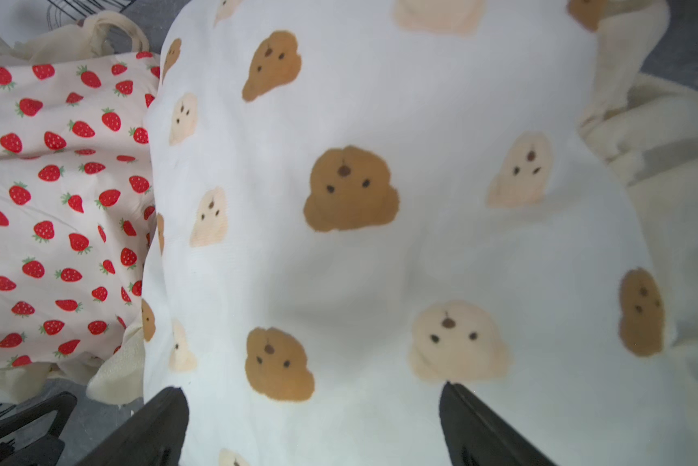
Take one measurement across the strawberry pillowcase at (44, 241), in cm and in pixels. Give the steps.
Actual size: about 30.7 cm
Endpoints: (44, 64), (44, 377)
Apparent size = 377 - 64 = 313 px
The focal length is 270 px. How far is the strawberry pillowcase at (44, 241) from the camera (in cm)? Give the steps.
Depth = focal length * actual size / apparent size = 270 * 30.7 / 313 = 26.5 cm
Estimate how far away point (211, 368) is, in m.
0.160
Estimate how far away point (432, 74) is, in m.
0.128
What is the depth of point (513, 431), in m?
0.070
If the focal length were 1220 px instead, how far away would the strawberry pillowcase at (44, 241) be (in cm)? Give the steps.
Depth = focal length * actual size / apparent size = 1220 * 30.7 / 313 = 119.7 cm
